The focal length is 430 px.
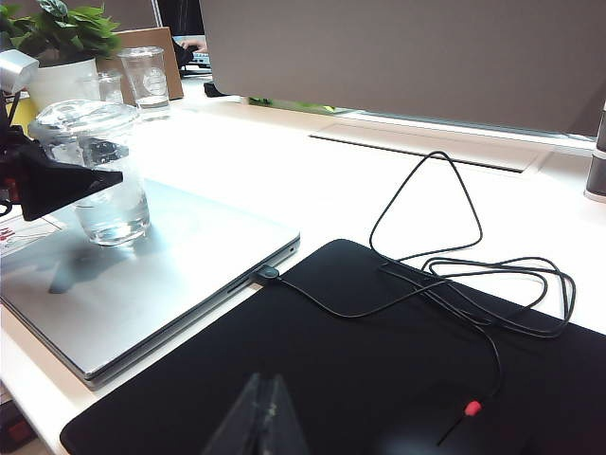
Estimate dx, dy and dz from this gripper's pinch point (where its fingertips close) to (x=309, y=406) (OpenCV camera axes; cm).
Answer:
(0.9, 7.5, 17.5)

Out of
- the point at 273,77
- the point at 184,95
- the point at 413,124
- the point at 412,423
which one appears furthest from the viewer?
the point at 184,95

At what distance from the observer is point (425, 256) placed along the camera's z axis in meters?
0.419

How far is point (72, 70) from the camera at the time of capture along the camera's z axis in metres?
0.837

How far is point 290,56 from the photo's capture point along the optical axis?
2.930 ft

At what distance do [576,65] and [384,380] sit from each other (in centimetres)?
54.5

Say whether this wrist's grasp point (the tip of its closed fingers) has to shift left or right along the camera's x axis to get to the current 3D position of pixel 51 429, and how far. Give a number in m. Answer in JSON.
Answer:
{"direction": "left", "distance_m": 0.154}

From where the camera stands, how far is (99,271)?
1.310 feet

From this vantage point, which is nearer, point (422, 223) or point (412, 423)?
point (412, 423)

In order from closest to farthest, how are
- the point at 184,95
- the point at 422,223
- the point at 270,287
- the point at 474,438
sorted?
the point at 474,438, the point at 270,287, the point at 422,223, the point at 184,95

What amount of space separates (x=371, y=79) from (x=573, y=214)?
17.86 inches

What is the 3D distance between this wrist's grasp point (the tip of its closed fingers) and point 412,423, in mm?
189

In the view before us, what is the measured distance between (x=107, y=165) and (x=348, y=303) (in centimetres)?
25.0

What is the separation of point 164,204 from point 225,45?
2.037 feet

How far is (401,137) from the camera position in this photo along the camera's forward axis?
73.8 cm

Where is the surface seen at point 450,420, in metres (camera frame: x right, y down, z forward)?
(0.082, 0.113, 0.251)

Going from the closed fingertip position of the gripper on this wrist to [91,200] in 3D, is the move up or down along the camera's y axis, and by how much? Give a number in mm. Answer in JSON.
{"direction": "up", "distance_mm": 61}

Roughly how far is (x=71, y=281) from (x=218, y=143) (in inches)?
17.77

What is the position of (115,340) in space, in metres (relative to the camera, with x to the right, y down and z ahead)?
(-0.142, 0.084, 0.318)

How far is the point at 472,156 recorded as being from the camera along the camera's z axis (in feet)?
2.085

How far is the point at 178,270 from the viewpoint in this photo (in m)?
0.390

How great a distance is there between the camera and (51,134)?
0.373m

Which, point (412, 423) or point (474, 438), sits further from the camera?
point (412, 423)

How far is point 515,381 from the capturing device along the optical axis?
0.913 feet

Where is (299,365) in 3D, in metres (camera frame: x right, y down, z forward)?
(-0.006, 0.097, 0.300)

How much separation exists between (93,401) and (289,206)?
311 millimetres

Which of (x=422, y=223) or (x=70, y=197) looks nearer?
(x=70, y=197)
